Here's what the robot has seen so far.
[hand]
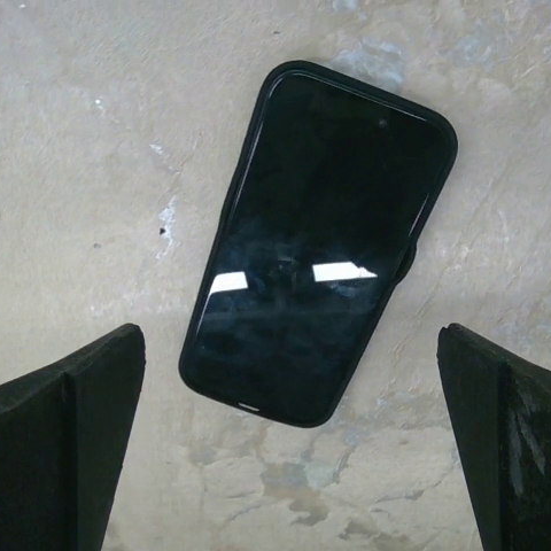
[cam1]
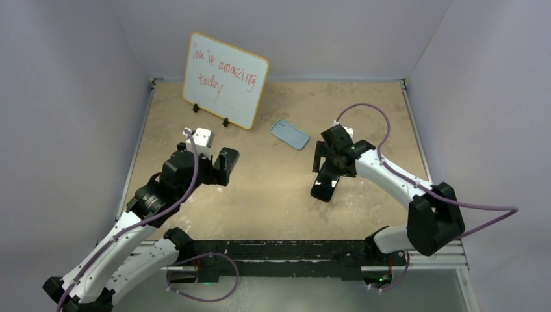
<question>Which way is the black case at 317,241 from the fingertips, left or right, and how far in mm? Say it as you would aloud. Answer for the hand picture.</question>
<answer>Right by ten millimetres.</answer>
